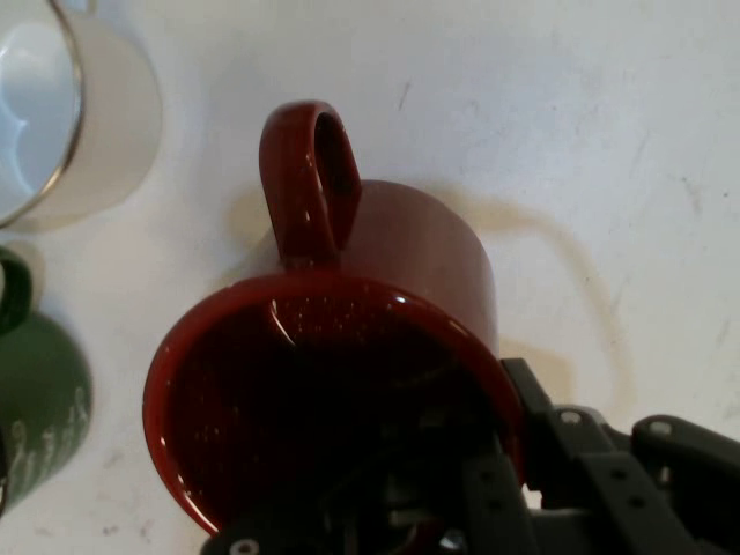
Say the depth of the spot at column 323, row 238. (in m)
0.147m.
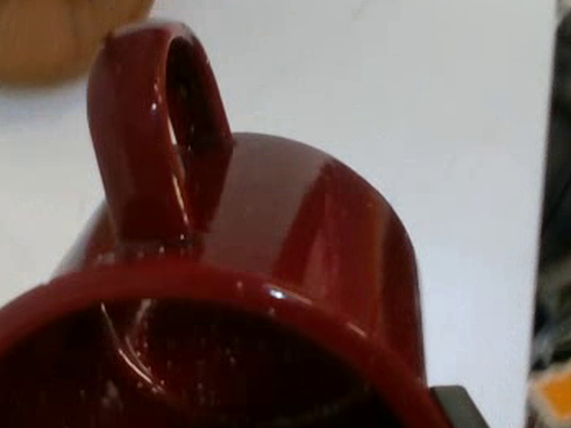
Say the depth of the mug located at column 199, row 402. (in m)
0.223m.
